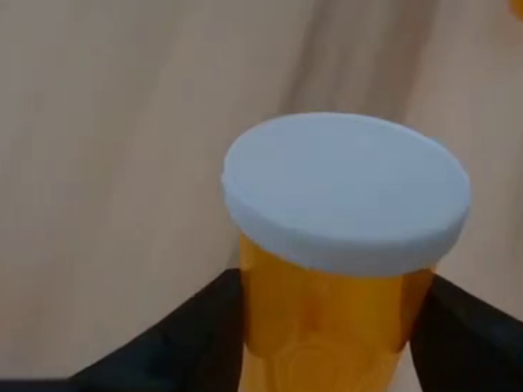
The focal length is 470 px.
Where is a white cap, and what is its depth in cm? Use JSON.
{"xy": [348, 190], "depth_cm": 7.7}
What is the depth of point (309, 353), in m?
0.08
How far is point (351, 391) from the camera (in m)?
0.09
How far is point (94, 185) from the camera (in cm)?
25.7
